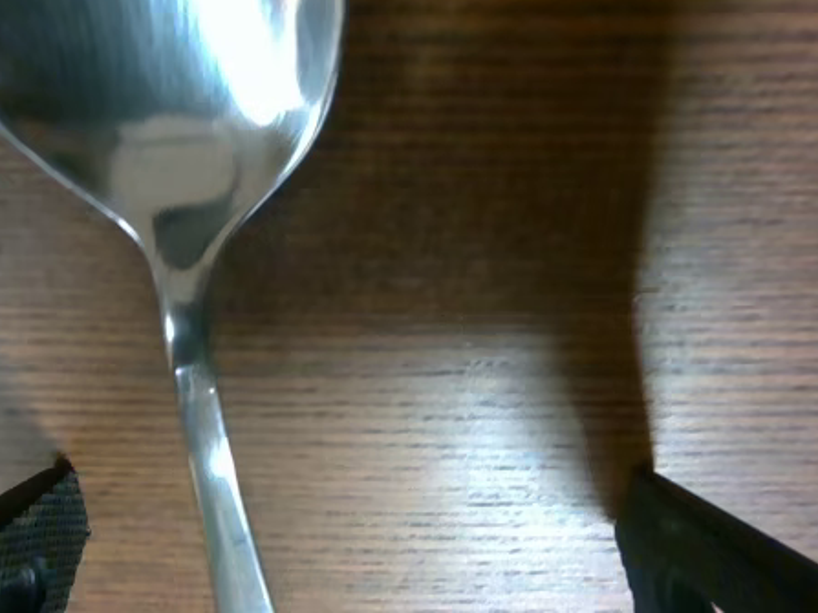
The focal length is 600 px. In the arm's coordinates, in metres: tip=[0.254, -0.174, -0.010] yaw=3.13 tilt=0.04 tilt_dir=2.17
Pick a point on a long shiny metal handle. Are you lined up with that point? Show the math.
Long shiny metal handle: at (236, 575)
Where the gripper would land: (342, 494)
Offset right in the image ≈ -0.019 m
Offset up in the image ≈ -0.020 m
Image right, in the arm's axes = (cos(yaw), sin(yaw)) = (cos(3.13), sin(3.13)) = (-1.000, 0.012)
Image up, in the arm's axes = (-sin(yaw), cos(yaw)) = (-0.012, -1.000)
Move = offset right × image right + offset up × image up = -0.019 × (-1.000, 0.012) + (-0.020) × (-0.012, -1.000) = (0.019, 0.020) m
Goal = tip + move = (0.254, -0.174) + (0.019, 0.020) = (0.273, -0.154) m
Distance to move = √(0.019² + 0.020²) = 0.028 m
Lined up (within 0.02 m)? 0.028 ≥ 0.02, so no
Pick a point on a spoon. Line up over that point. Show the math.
Spoon: at (143, 63)
Where the gripper would land: (342, 494)
Offset right in the image ≈ -0.021 m
Offset up in the image ≈ 0.067 m
Image right, in the arm's axes = (cos(yaw), sin(yaw)) = (cos(3.13), sin(3.13)) = (-1.000, 0.012)
Image up, in the arm's axes = (-sin(yaw), cos(yaw)) = (-0.012, -1.000)
Move = offset right × image right + offset up × image up = -0.021 × (-1.000, 0.012) + 0.067 × (-0.012, -1.000) = (0.020, -0.067) m
Goal = tip + move = (0.254, -0.174) + (0.020, -0.067) = (0.274, -0.241) m
Distance to move = √(0.020² + (-0.067)²) = 0.070 m
Lined up before the move (within 0.02 m)? 0.070 ≥ 0.02, so no
